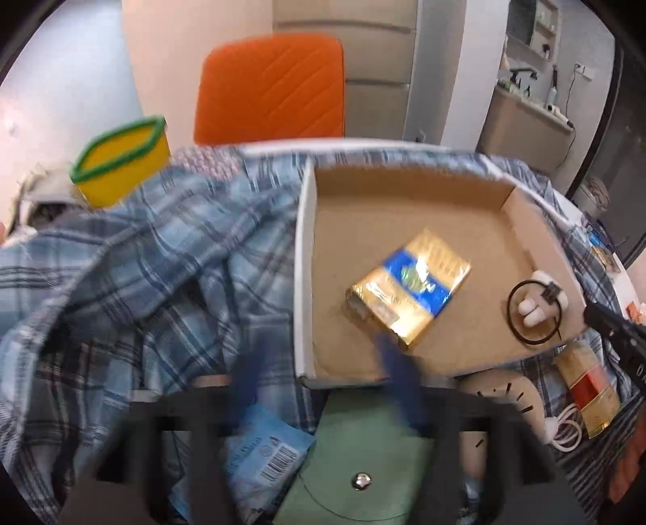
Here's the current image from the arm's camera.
Input: Which is farther from the spot the photo was taken from, the spot at (513, 261) or the spot at (226, 165)?
Output: The spot at (226, 165)
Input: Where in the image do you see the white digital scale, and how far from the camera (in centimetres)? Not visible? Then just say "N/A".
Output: N/A
Input: How far from the camera would you say the spot at (273, 473) is (centimetres)?
Output: About 8.4 cm
Input: Distance from camera to the blue plaid shirt seen at (141, 250): does it exceed 7 cm? Not visible? Then just say "N/A".
Output: Yes
Input: Judge whether the green pouch lies more than 20 cm away from the camera. Not visible? Then just say "N/A".
Output: No
Input: By how much does the camera's distance to the spot at (348, 412) exceed its distance to the blue packet seen at (263, 456) (centimetres)? Not visible? Then just say "N/A".
Output: About 3.3 cm
